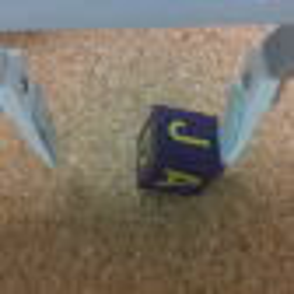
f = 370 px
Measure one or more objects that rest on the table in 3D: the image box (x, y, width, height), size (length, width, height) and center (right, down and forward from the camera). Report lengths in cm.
1. purple letter cube: [136, 105, 88, 91], [4.4, 4.0, 3.5], [1.6, 0.3, 20.1] cm

